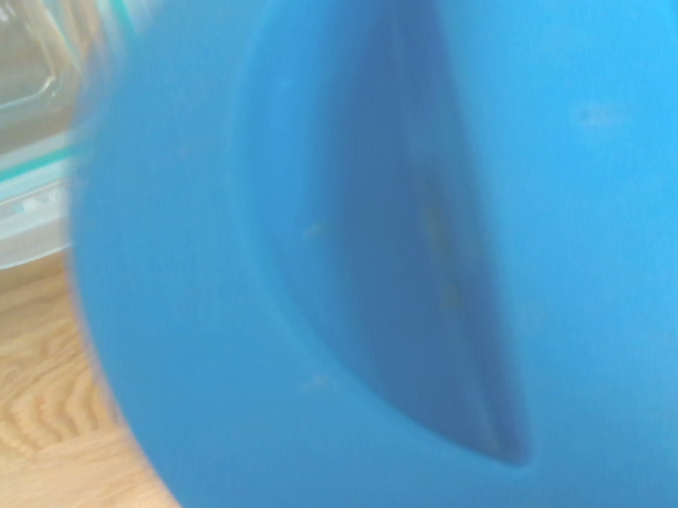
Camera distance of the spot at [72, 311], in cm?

Somewhere near 34.2 cm.

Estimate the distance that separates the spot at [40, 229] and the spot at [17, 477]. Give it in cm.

roughly 10.6 cm

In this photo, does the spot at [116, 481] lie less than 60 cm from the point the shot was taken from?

Yep.

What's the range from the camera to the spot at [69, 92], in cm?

Close to 29.9 cm.

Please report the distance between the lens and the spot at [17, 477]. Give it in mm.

323 mm from the camera.

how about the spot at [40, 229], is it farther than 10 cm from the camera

Yep.

